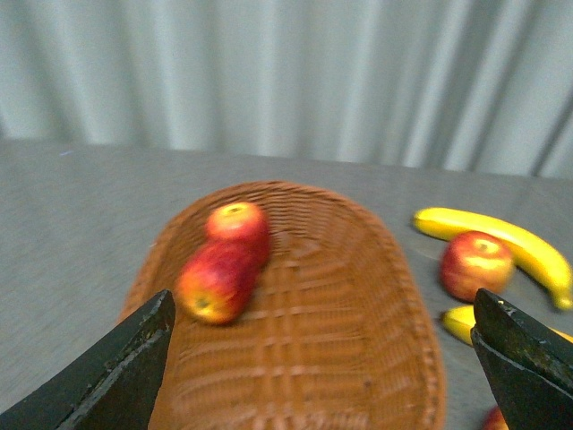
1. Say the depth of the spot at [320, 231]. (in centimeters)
42.0 cm
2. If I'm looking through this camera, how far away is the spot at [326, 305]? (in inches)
13.8 in
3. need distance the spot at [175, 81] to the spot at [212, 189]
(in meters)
0.197 m
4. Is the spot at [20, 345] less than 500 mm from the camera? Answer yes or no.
Yes
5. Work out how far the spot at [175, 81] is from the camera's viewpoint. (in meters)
0.568 m
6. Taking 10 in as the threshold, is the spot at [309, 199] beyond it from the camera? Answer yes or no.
Yes
